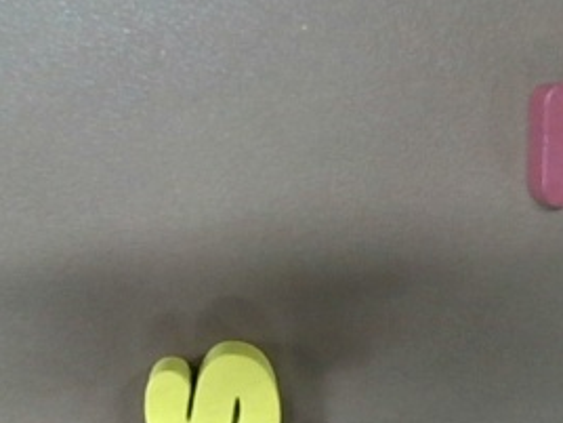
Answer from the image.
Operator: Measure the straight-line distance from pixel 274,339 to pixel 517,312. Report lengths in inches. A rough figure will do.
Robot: roughly 2 inches
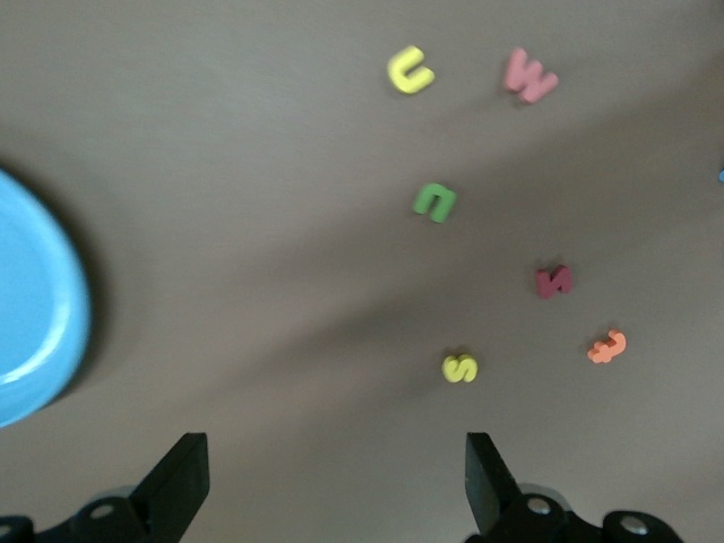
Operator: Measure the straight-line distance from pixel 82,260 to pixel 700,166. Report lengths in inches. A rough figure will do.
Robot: roughly 18 inches
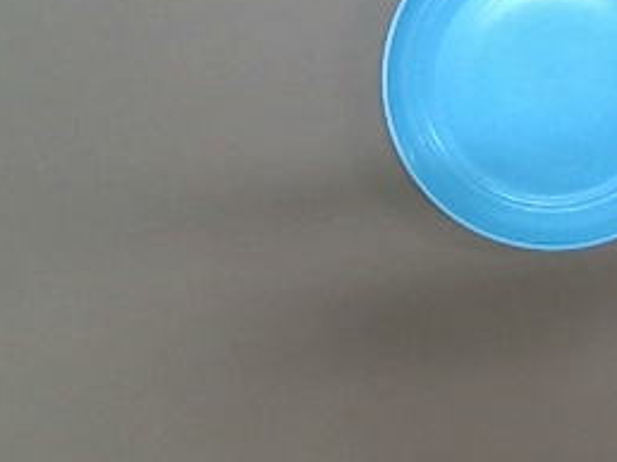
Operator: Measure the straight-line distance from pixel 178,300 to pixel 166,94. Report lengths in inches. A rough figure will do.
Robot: roughly 5 inches
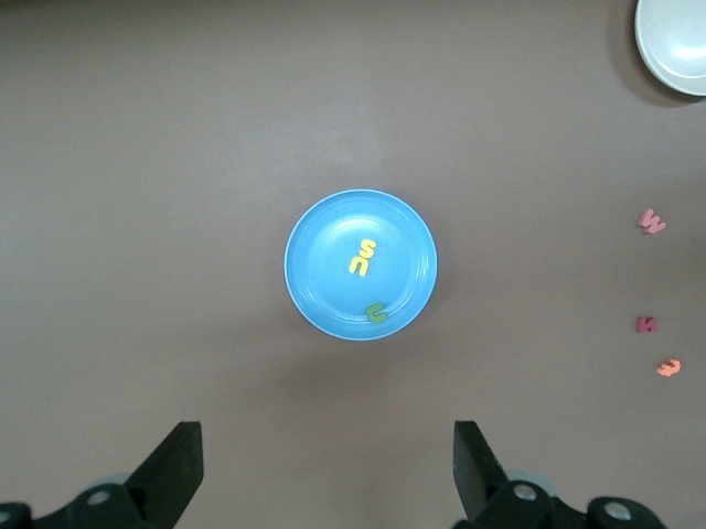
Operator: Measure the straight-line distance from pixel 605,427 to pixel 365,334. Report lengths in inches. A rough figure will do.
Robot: roughly 15 inches
